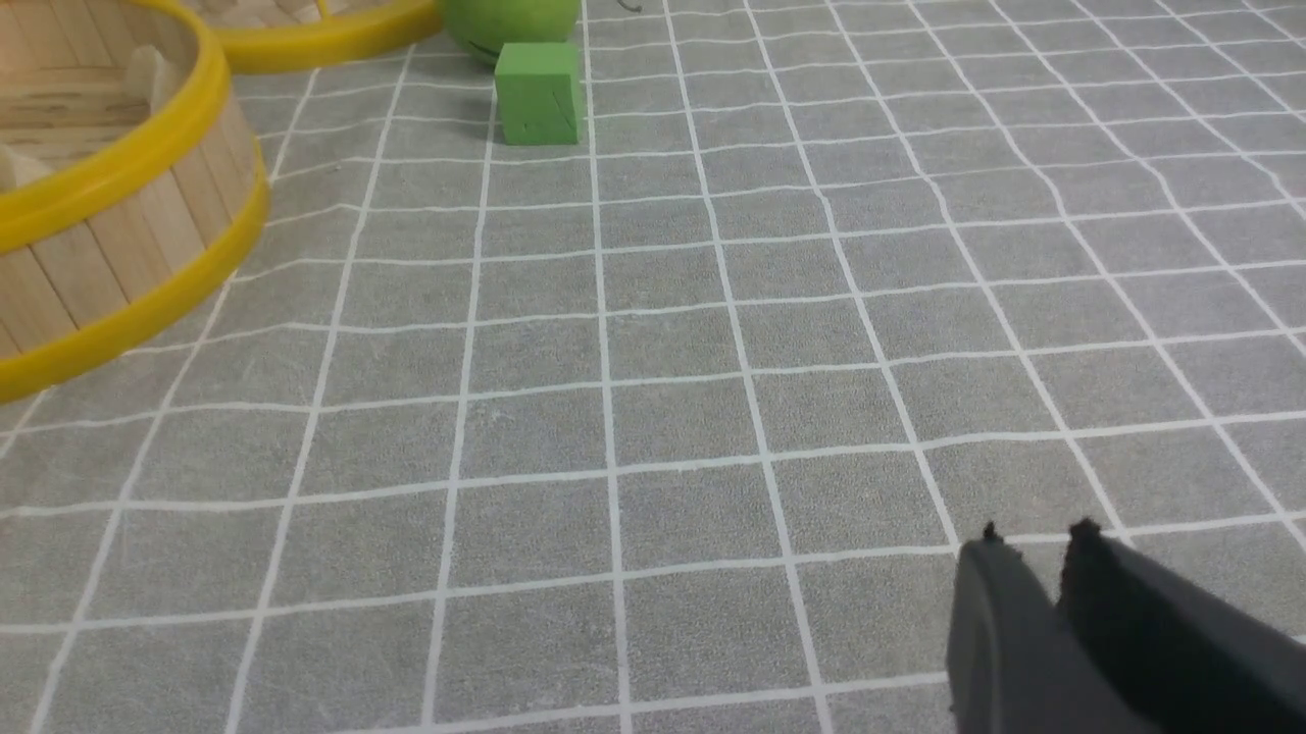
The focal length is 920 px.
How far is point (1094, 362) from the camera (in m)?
0.319
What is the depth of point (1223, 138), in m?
0.431
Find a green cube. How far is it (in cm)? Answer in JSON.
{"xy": [537, 69], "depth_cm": 41.7}
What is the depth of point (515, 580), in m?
0.257
